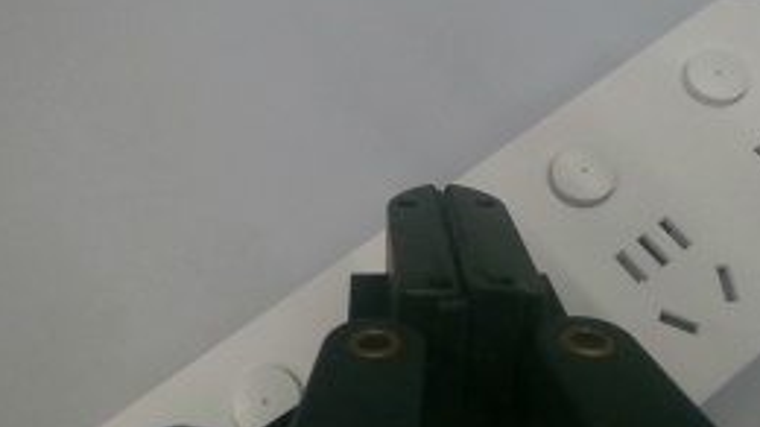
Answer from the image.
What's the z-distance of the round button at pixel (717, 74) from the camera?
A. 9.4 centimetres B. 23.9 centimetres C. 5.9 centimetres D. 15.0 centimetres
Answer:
D
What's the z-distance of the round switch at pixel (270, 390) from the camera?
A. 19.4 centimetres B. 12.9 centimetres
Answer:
B
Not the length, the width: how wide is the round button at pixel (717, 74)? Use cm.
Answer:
1.5 centimetres.
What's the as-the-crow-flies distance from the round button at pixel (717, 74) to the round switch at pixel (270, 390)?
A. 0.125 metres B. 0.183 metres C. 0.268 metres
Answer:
A
